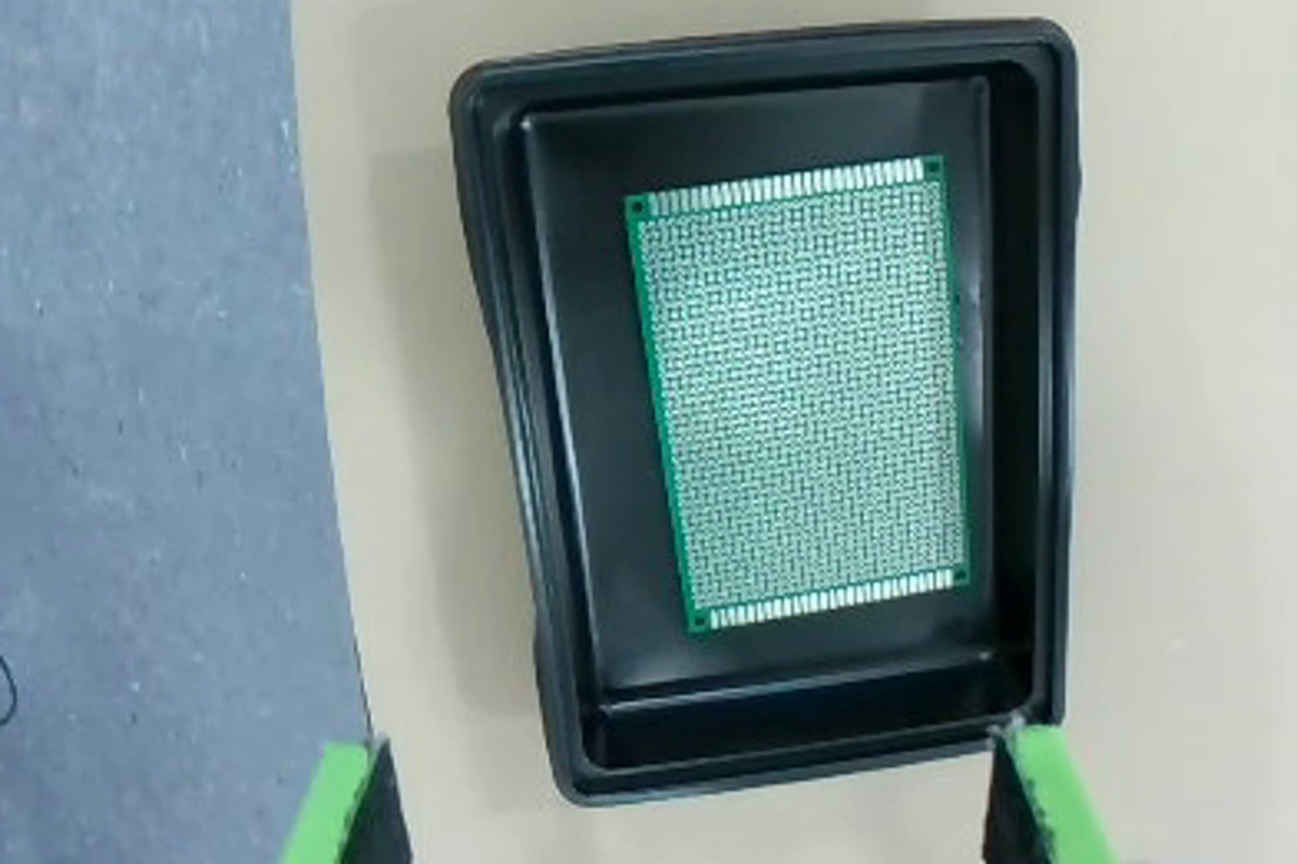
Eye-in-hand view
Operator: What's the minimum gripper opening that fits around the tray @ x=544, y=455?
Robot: 13.1 cm
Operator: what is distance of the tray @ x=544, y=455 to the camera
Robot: 27.2 cm
